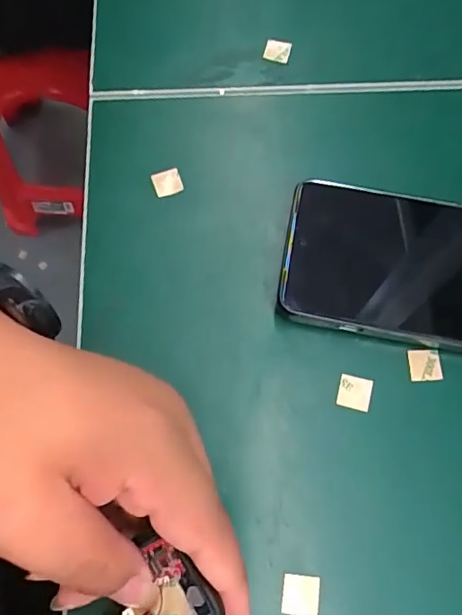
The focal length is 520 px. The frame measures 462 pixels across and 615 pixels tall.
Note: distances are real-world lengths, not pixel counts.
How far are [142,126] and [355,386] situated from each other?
0.193 meters

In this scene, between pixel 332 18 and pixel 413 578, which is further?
pixel 332 18

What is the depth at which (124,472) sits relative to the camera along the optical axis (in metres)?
0.166

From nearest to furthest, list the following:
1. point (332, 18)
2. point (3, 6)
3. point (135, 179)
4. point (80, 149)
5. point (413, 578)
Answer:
point (413, 578) → point (135, 179) → point (3, 6) → point (332, 18) → point (80, 149)

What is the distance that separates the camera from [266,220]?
28.3cm

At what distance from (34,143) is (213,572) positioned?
1185 millimetres

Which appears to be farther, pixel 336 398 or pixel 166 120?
pixel 166 120

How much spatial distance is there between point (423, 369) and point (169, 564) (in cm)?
14.8

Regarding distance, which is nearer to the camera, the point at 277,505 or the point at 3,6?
the point at 277,505

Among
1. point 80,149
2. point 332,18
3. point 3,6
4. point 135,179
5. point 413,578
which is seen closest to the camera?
point 413,578

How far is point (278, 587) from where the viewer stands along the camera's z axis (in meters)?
0.222

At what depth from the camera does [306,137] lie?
0.303 m

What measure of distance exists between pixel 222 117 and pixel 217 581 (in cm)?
24.1

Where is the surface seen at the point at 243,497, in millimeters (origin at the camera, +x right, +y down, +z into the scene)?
(6, 85, 233)

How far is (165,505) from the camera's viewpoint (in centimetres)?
17.0

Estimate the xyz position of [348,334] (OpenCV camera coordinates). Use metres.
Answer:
(0.059, 0.014, 0.263)

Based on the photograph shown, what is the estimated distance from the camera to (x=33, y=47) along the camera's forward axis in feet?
2.074

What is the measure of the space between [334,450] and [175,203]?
155 mm

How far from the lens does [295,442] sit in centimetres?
24.0

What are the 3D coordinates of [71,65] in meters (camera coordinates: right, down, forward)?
(-0.202, -0.306, 0.673)

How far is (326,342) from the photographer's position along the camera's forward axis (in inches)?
10.35

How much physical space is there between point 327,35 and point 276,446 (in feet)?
2.395

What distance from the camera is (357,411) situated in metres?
0.248
